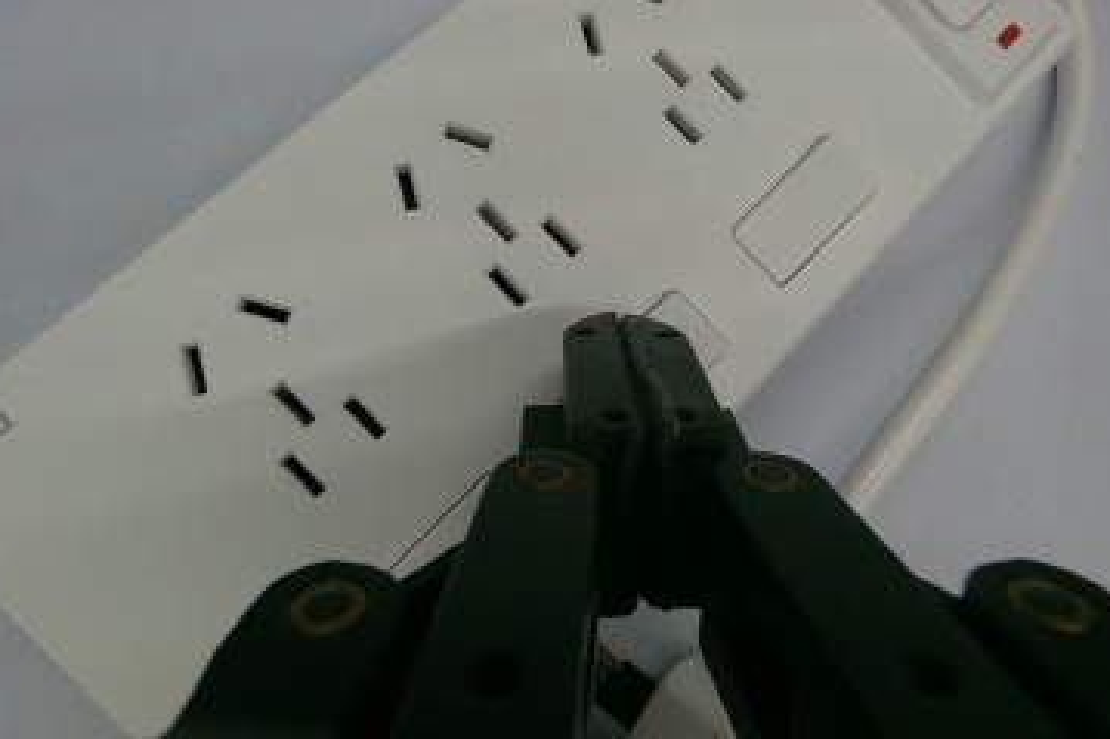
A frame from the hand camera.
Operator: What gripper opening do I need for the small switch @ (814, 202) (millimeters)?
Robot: approximately 14 millimeters
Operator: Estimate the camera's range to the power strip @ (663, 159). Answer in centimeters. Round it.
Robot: approximately 12 centimeters
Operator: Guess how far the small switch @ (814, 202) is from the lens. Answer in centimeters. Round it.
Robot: approximately 12 centimeters
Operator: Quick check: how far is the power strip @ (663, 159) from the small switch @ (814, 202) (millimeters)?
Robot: approximately 30 millimeters
